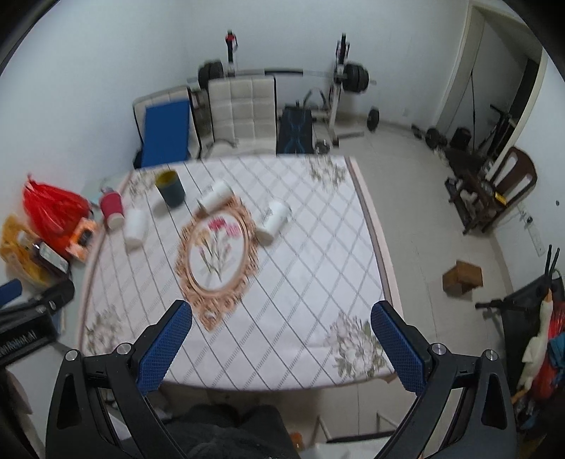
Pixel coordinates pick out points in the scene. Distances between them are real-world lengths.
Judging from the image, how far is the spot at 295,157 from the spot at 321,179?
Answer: 13.9cm
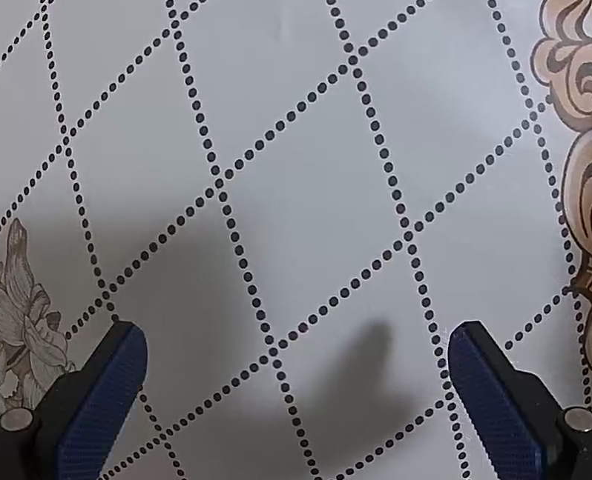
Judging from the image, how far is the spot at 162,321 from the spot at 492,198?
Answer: 19.0cm
